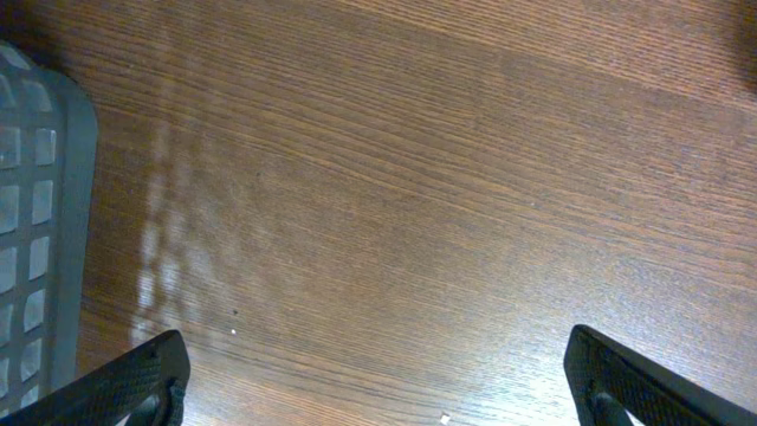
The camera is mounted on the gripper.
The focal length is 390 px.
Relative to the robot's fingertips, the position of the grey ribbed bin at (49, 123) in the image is higher.
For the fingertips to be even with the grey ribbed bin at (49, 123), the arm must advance 6.1 in.
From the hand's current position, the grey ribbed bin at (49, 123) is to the left.
